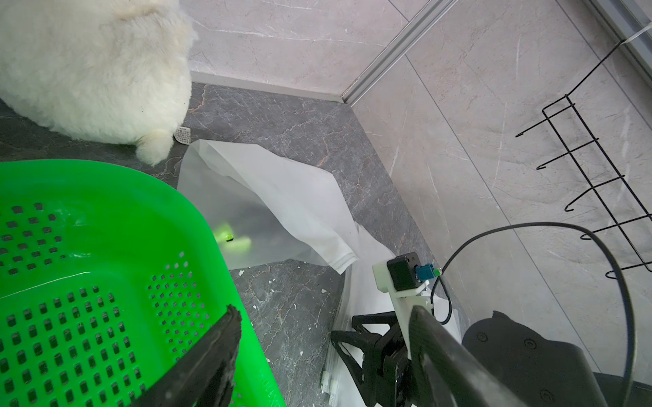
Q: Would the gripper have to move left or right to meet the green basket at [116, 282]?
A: left
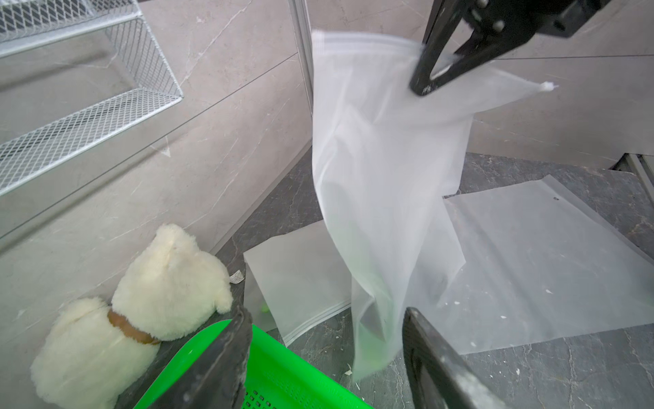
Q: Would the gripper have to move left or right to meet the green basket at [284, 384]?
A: left
